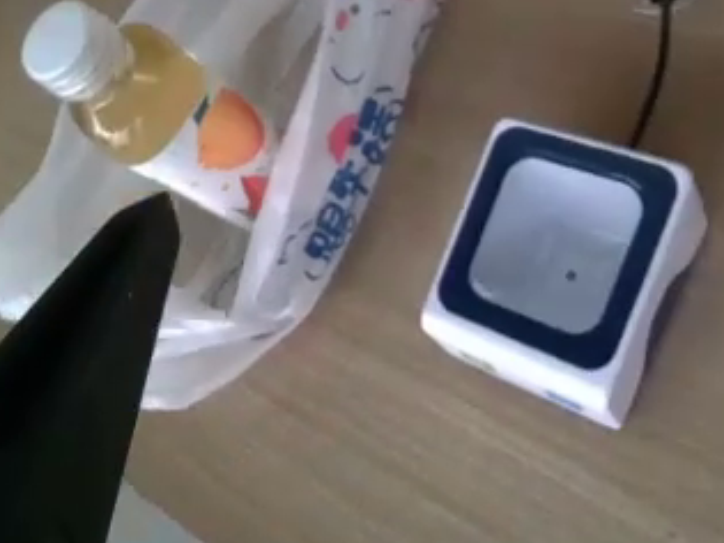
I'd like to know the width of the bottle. 6.2 cm.
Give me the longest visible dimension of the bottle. 13.8 cm.
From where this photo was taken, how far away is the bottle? 35.1 cm.
